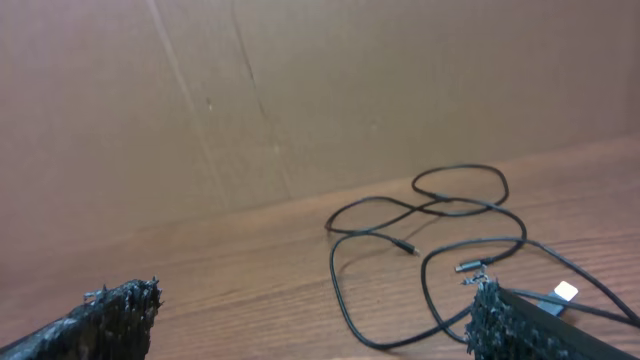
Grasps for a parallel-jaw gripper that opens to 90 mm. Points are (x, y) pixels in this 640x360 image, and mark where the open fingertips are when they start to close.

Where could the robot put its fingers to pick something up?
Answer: [[530, 317], [597, 309]]

